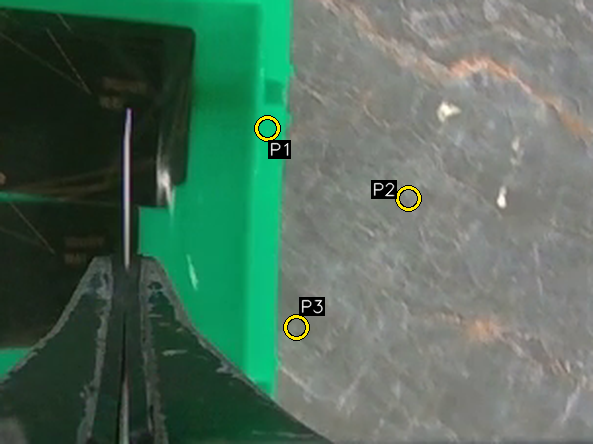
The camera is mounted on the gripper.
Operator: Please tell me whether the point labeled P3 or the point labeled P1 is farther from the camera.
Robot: That's the point labeled P3.
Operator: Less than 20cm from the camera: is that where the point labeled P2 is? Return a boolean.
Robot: false
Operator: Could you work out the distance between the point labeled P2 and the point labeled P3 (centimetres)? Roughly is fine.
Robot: I get 7cm.
